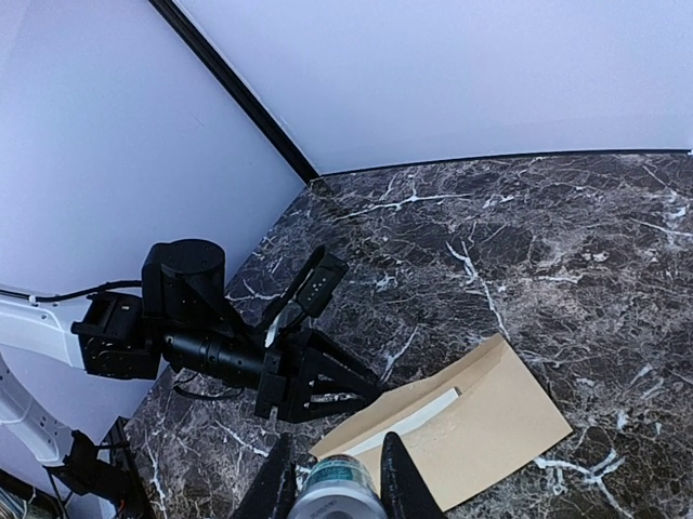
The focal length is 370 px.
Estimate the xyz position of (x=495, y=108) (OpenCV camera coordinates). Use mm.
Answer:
(226, -216, 465)

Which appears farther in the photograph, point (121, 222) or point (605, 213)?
point (121, 222)

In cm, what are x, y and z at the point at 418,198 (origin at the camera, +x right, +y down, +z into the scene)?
(12.5, -9.5, 55.3)

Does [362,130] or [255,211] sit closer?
[362,130]

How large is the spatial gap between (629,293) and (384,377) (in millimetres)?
257

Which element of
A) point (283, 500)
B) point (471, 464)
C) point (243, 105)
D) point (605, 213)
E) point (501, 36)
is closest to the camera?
point (283, 500)

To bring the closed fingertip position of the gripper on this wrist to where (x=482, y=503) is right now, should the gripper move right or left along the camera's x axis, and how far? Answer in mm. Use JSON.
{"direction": "right", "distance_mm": 112}

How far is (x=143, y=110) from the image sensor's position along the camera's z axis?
2.136 ft

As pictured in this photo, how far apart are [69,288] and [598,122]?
2.996 ft

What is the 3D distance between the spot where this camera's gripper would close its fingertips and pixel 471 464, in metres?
0.22

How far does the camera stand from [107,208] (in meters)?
0.63

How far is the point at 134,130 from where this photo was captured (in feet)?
2.12

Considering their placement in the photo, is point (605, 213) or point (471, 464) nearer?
point (471, 464)

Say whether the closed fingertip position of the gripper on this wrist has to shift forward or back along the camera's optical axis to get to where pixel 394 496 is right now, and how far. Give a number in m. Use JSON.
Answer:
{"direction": "back", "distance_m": 0.031}

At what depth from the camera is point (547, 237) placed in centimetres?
35.9

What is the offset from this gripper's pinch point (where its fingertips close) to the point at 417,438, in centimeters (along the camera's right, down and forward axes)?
(7.1, 10.6, 20.5)

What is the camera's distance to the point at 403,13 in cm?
42.5

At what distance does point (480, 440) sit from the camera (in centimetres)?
26.4

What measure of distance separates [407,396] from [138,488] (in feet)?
1.53

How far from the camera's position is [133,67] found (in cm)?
62.1

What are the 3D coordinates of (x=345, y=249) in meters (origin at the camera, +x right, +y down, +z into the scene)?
(0.015, -0.018, 0.578)

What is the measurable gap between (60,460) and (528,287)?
2.073 feet

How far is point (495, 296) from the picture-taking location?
35.6 centimetres

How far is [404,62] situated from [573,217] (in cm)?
32.9

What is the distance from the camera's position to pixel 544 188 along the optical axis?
15.97 inches

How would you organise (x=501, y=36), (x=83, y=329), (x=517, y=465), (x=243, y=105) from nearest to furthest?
(x=517, y=465)
(x=83, y=329)
(x=501, y=36)
(x=243, y=105)

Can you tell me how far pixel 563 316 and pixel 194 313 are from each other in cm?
32.6
